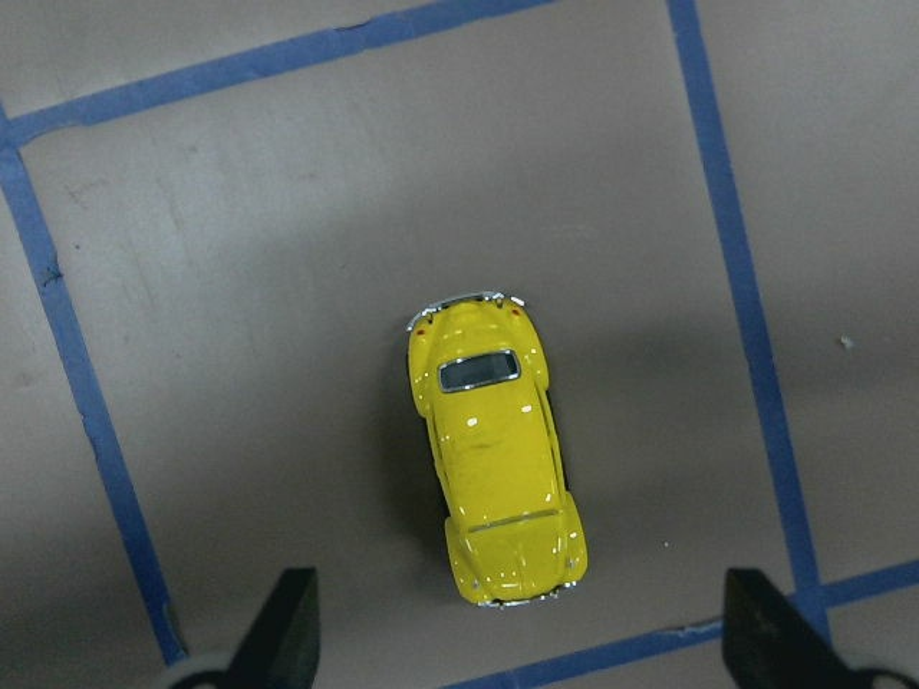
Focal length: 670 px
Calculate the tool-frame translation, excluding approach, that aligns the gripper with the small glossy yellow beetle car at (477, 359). To center the small glossy yellow beetle car at (477, 359) on the tool axis, the gripper moves 0.8 cm to the left and 4.7 cm up.
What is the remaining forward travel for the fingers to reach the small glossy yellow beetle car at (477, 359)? The small glossy yellow beetle car at (477, 359): 5.9 cm.
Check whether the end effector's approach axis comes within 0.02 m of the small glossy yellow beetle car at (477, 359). nope
